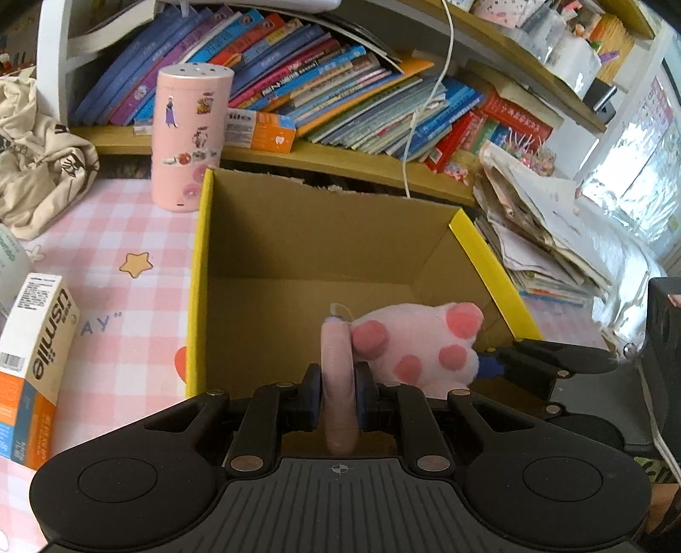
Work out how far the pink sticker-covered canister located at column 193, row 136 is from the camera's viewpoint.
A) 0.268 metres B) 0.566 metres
A
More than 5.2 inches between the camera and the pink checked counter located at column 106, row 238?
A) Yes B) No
A
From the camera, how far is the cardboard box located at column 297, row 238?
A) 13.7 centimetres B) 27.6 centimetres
B
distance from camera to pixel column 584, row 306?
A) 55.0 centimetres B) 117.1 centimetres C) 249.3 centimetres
A
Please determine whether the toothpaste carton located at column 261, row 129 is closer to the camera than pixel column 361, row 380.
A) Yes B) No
B
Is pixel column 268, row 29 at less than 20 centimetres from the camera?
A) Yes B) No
B
